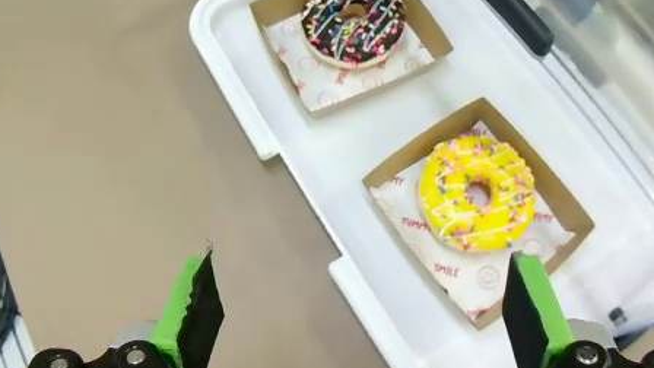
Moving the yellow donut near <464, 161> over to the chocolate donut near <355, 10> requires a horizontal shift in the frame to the left.
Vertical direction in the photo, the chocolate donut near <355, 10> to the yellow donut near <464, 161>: down.
